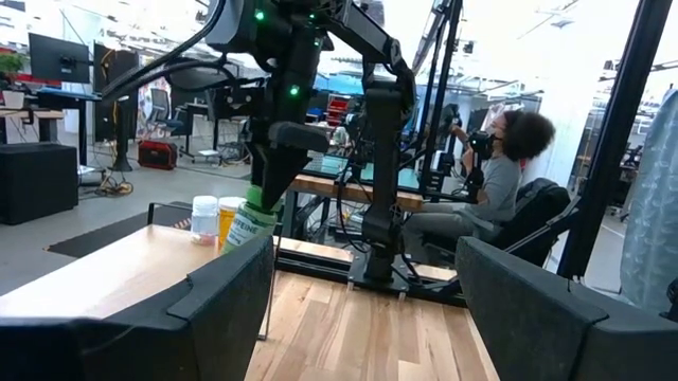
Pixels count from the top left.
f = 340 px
1. Could you tell me how far to the left or right the white bottle at <206, 204> is from the fingers?
Maybe 20.4 cm left.
2. Report the distance the white bottle at <206, 204> lies ahead of the fingertips along the gripper's heading.
About 35.4 cm along the axis.
